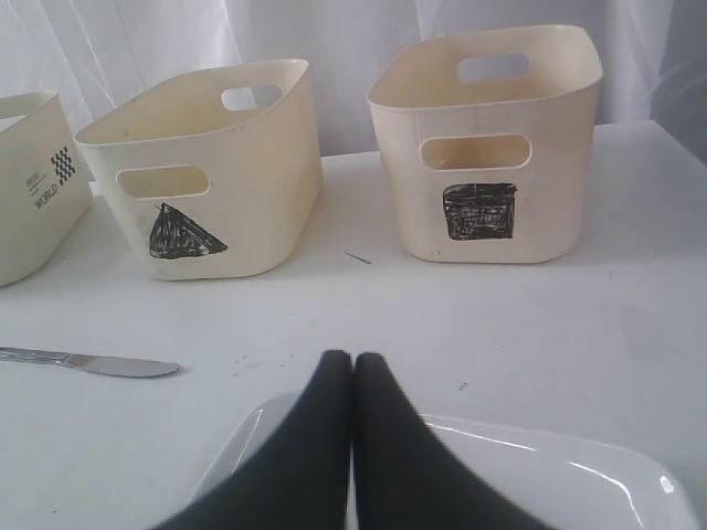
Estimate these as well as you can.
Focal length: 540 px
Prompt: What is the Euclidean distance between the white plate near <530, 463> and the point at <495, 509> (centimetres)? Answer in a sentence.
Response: It's about 29.3 centimeters.

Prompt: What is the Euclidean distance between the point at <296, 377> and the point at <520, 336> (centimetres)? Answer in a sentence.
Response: It's about 17.6 centimeters.

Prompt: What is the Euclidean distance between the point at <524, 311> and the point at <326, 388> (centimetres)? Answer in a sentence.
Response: It's about 37.5 centimeters.

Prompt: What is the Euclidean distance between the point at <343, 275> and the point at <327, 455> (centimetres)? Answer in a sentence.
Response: It's about 46.0 centimeters.

